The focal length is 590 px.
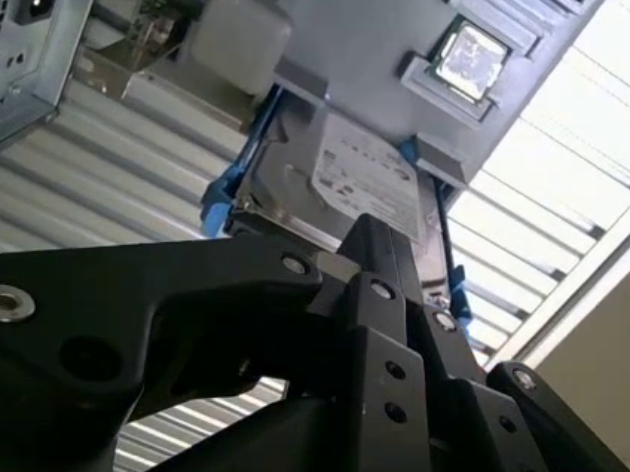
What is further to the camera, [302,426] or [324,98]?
[324,98]

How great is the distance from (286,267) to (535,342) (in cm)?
36.7

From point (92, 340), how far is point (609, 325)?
1488mm

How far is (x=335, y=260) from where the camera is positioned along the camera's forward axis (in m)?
0.135

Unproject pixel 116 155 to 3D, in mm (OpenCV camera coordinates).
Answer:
(-125, -51, 384)

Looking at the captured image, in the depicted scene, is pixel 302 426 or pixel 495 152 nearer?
pixel 302 426

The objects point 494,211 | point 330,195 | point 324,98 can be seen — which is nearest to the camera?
point 330,195

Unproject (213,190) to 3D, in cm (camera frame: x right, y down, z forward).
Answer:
(-3.7, -1.6, 22.1)

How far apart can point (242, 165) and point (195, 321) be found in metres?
0.155

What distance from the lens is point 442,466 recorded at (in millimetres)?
85

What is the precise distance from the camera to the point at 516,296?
0.410 m

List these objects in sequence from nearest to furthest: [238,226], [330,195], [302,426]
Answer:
1. [302,426]
2. [238,226]
3. [330,195]

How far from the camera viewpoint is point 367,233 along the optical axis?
152mm

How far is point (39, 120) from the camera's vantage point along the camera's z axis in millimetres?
345

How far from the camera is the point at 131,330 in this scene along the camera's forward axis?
7.7 centimetres

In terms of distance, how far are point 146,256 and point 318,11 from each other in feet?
0.868

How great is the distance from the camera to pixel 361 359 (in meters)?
0.088

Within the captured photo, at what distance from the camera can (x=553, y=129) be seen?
0.352 m

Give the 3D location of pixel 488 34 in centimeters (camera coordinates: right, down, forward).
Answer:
(9.4, -10.9, 31.7)

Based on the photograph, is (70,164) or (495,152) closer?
(495,152)

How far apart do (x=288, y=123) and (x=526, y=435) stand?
22.8cm

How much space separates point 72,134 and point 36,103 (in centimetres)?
3.3

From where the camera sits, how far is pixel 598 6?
1.020 feet
